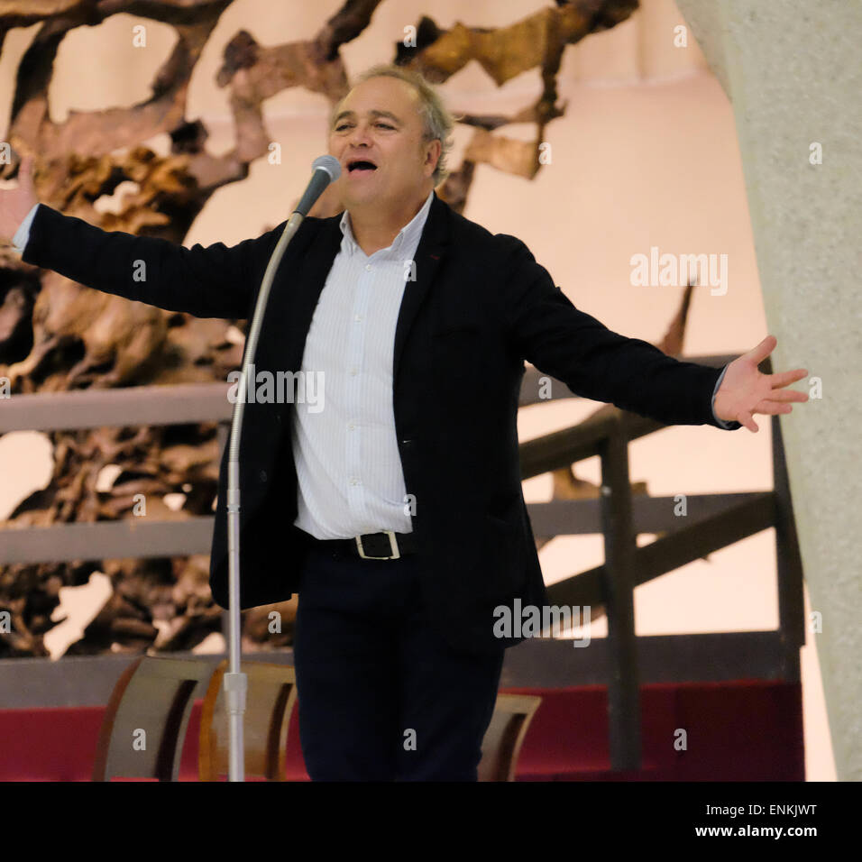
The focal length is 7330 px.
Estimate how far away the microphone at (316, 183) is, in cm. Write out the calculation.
Opposite edges: (331, 155), (305, 216)
Physical size across the view: about 10.4 cm
Size in the image = sqrt((331 - 305)^2 + (216 - 155)^2) = 66 px
Distance = focal length * physical size / size in the image = 7330 * 10.4 / 66 = 1155.0 cm
